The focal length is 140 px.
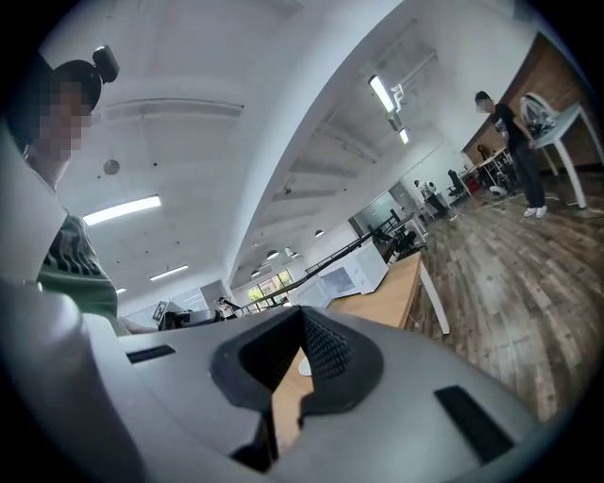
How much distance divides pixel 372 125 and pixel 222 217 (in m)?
4.774

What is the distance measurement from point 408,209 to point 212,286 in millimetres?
8164

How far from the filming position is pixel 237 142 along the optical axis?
1.898 metres

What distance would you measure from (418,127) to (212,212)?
22.910ft

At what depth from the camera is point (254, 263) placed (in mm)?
6132

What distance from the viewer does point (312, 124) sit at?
1.080 metres

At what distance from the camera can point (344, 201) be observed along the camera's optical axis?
6.594 meters

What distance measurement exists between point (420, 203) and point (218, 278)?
26.860 feet

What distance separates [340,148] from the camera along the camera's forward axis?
370.0 centimetres

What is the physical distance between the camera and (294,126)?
1072mm

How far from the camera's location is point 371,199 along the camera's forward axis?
18.588 ft

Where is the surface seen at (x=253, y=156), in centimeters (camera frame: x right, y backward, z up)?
(-66.9, -170.5, 113.0)

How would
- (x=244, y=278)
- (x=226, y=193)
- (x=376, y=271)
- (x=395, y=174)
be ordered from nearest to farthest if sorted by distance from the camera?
(x=376, y=271)
(x=226, y=193)
(x=395, y=174)
(x=244, y=278)

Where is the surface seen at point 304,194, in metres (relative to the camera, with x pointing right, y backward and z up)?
(0.045, -5.326, 1.737)

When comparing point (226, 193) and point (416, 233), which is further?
point (416, 233)

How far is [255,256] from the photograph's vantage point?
20.340ft

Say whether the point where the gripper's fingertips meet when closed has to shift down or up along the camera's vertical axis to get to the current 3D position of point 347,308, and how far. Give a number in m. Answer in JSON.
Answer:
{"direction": "down", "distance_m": 0.355}

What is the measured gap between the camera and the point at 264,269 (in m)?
6.299

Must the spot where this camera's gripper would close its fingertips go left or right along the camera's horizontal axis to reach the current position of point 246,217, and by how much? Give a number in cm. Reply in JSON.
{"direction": "left", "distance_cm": 91.0}

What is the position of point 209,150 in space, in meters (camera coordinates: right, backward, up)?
(-1.665, -2.018, 1.590)

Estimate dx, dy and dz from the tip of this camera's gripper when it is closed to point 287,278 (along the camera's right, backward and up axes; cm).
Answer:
(-70.0, -614.5, -167.9)

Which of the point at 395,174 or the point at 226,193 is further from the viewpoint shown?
the point at 395,174

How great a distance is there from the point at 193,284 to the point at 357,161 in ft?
24.771

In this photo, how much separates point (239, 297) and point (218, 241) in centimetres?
258.9

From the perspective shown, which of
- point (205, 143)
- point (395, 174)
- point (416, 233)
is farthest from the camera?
point (395, 174)

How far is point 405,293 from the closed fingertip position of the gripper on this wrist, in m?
0.657
